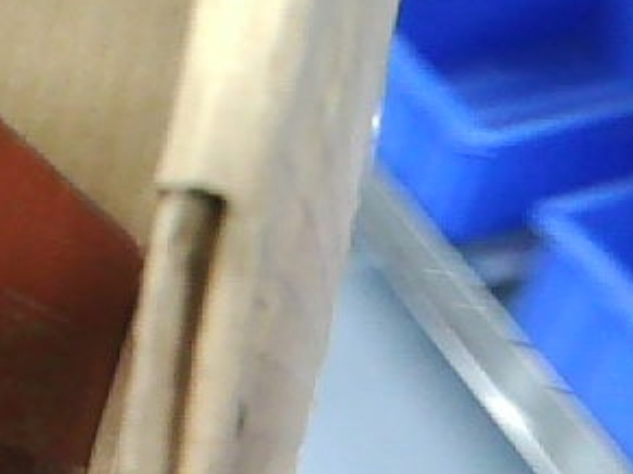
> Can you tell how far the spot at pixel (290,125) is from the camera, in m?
0.100
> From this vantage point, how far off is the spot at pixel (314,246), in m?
0.141
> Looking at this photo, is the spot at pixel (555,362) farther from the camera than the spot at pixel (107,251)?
Yes.
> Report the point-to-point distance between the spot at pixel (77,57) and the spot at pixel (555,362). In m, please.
0.800
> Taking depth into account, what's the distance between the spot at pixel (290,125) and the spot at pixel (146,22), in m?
0.193
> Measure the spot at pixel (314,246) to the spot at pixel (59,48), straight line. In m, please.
0.162
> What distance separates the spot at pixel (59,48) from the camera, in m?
0.279
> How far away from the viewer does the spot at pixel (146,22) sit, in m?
0.282
